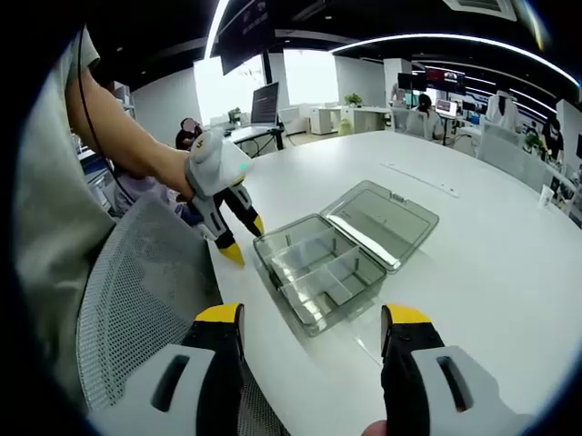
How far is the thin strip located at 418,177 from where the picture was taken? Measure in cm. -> 51.4cm
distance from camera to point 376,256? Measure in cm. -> 23.8cm
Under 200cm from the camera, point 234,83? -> nope
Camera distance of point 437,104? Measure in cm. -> 188.1cm
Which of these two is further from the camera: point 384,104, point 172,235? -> point 384,104
